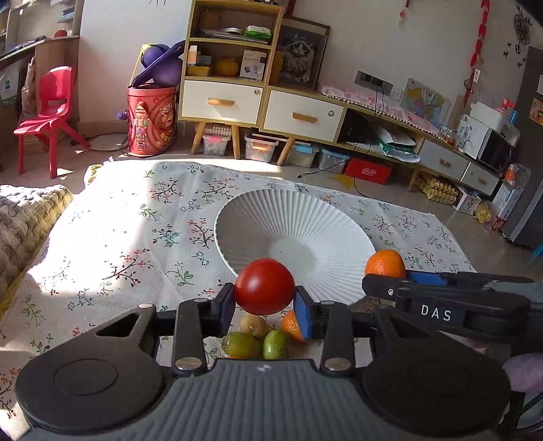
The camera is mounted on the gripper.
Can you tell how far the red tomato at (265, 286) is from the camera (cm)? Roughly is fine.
14

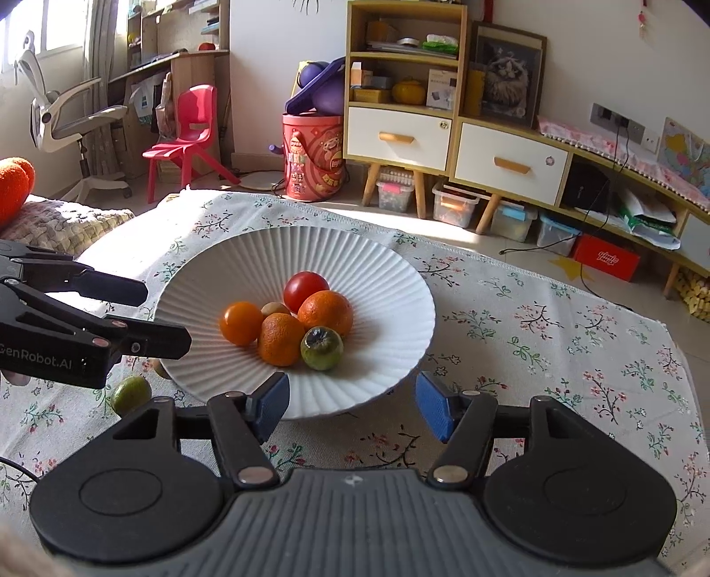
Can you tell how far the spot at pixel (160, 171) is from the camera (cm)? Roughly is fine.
141

